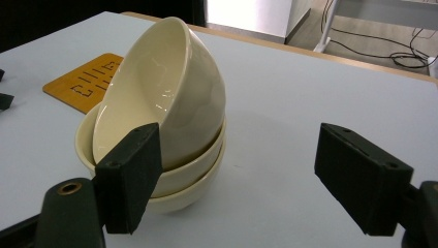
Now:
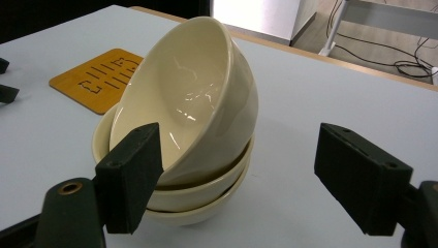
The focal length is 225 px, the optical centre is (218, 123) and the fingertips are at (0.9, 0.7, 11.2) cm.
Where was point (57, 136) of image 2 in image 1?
[50, 139]
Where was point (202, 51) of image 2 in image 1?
[176, 50]
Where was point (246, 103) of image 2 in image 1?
[210, 95]
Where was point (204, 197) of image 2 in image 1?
[176, 183]
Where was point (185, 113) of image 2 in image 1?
[165, 109]
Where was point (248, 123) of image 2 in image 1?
[214, 113]
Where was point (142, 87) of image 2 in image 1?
[124, 86]
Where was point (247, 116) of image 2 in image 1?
[212, 106]
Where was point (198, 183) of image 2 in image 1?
[168, 168]
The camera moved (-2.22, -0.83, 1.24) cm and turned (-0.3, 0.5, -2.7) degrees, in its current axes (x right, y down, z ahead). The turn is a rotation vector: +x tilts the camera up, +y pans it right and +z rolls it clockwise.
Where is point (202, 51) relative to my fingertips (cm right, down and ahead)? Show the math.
In image 1: (176, 50)
Lens distortion: small
Without the rotation = (176, 50) rotated by (0.3, -0.5, 2.7) degrees = (177, 47)
Disparity in x = 177 - 202 = -25 px
Pixels from centre = 177 - 218 = -41 px
Depth = (focal length × move right - pixels from centre × move ahead) / disparity = (225 × (-2.22) - (-41) × 1.24) / (-25) = (-499.5 - (-50.84)) / (-25) = -448.66 / (-25) = 17.9 cm
Right of the camera = (x - centre x) × depth / focal length = (202 - 218) × 17.9 / 225 = -1.3 cm
Down from the camera = (y - centre y) × depth / focal length = (51 - 123) × 17.9 / 225 = -5.7 cm
From the fingertips = (right, down, depth) - fingertips = (-1.3, -5.7, 17.9) - (0.9, 0.7, 11.2) = (-2.2, -6.4, 6.7) cm
Would closing now pinch that exact spot? no
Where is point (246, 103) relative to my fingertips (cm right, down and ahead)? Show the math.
In image 1: (210, 95)
Lens distortion: small
Without the rotation = (210, 95) rotated by (0.3, -0.5, 2.7) degrees = (209, 93)
Disparity in x = 209 - 246 = -37 px
Pixels from centre = 209 - 218 = -9 px
Depth = (focal length × move right - pixels from centre × move ahead) / disparity = (225 × (-2.22) - (-9) × 1.24) / (-37) = (-499.5 - (-11.16)) / (-37) = -488.34 / (-37) = 13.2 cm
Right of the camera = (x - centre x) × depth / focal length = (246 - 218) × 13.2 / 225 = 1.6 cm
Down from the camera = (y - centre y) × depth / focal length = (103 - 123) × 13.2 / 225 = -1.2 cm
From the fingertips = (right, down, depth) - fingertips = (1.6, -1.2, 13.2) - (0.9, 0.7, 11.2) = (0.7, -1.9, 2.0) cm
Would closing now pinch that exact spot? no
